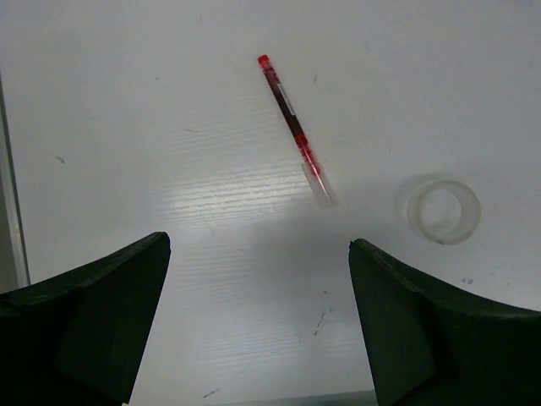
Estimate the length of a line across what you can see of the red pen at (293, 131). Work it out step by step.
Actual span ≈ 14.2 cm
Opposite edges: (258, 58), (330, 207)
Span in the image = √((330 − 258)² + (207 − 58)²) = 165 px
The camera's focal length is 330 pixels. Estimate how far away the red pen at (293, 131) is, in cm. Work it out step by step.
Depth = focal length × actual span ÷ span in the image = 330 × 14.2 ÷ 165 = 28.4 cm
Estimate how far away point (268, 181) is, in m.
0.288
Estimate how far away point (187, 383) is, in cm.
29.6
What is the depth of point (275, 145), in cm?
28.7
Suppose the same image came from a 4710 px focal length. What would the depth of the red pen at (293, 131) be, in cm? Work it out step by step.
Depth = focal length × actual span ÷ span in the image = 4710 × 14.2 ÷ 165 = 405.3 cm
